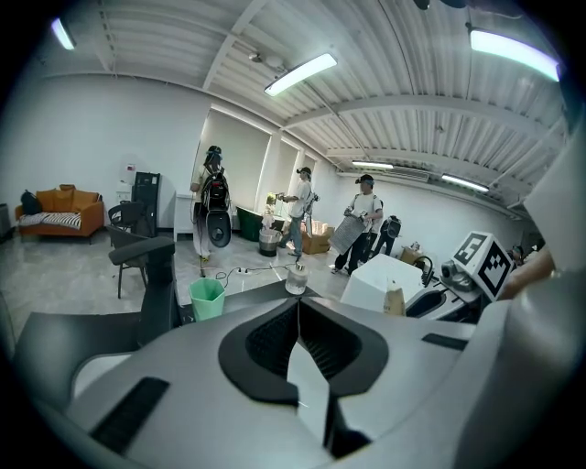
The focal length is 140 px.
the surface at (392, 165) depth estimate: 289 cm
depth at the surface at (287, 133): 319 cm
the surface at (173, 302) camera distance: 18 cm
